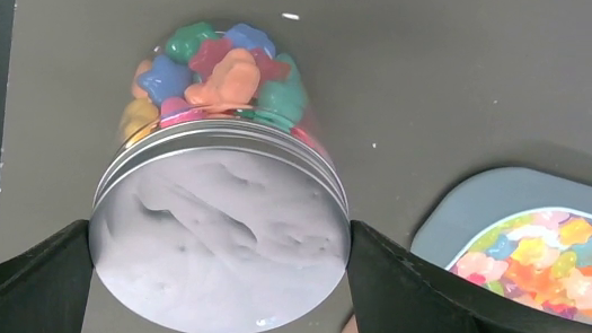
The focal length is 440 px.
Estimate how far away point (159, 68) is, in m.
0.193
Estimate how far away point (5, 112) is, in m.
0.225
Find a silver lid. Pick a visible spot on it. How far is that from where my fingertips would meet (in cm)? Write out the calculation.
Where the fingertips would meet: pixel (222, 229), depth ≈ 14.9 cm
Silver lid: pixel (219, 222), depth ≈ 13.2 cm
Ahead = object depth − fingertip depth = 13.2 − 14.9 = -1.7 cm
Right of the fingertips ≈ 0.0 cm
Down from the fingertips ≈ -0.4 cm
Total distance = √(ahead² + right² + down²) = √((-1.7)² + 0.0² + (-0.4)²) = 1.7 cm
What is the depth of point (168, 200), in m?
0.128
